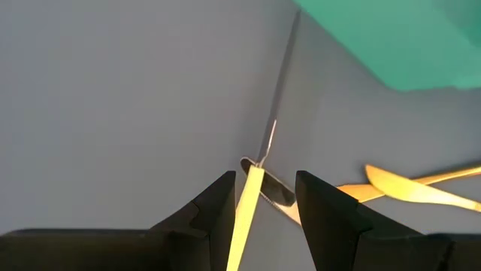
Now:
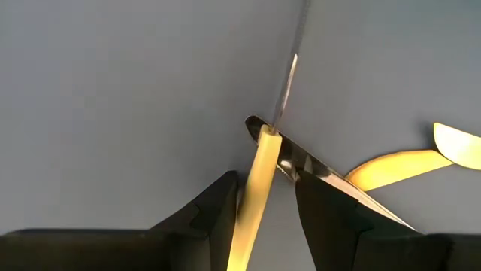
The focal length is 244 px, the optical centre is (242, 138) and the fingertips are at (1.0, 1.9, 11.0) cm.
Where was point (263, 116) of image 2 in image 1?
[251, 157]
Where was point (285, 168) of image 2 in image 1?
[267, 195]
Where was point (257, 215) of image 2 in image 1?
[247, 228]
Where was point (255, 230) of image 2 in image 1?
[245, 239]
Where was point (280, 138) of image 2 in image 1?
[263, 170]
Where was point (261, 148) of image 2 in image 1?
[249, 178]
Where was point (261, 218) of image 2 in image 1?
[250, 233]
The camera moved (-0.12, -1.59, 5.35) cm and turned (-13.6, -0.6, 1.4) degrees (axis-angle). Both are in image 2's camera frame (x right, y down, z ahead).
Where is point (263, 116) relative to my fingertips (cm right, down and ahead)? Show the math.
In image 1: (251, 157)
Lens distortion: small, but the parallax is too slight for a reliable depth
Depth ≈ 10.7 cm
Right of the camera = (x - centre x) · depth / focal length = (263 - 242) · 10.7 / 244 = 0.9 cm
Down from the camera = (y - centre y) · depth / focal length = (116 - 138) · 10.7 / 244 = -1.0 cm
From the fingertips = (right, down, depth) - fingertips = (0.9, -1.0, 10.7) - (1.0, 1.9, 11.0) = (-0.1, -2.9, -0.3) cm
Between the fingers? no
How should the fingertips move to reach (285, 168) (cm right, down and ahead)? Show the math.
In image 1: (267, 195)
Lens distortion: small
Without the rotation = (267, 195) rotated by (13.6, 0.6, -1.4) degrees = (270, 135)
Parallax in y = 135 - 168 = -33 px
Pixels from centre = 135 - 138 = -3 px
Depth = (focal length · move down - pixels from centre · move ahead) / parallax = (244 · (-1.59) - (-3) · 5.35) / (-33) = (-387.96 - (-16.05)) / (-33) = -371.91 / (-33) = 11.3 cm
Right of the camera = (x - centre x) · depth / focal length = (285 - 242) · 11.3 / 244 = 2.0 cm
Down from the camera = (y - centre y) · depth / focal length = (168 - 138) · 11.3 / 244 = 1.4 cm
From the fingertips = (right, down, depth) - fingertips = (2.0, 1.4, 11.3) - (1.0, 1.9, 11.0) = (1.0, -0.5, 0.3) cm
Between the fingers? maybe
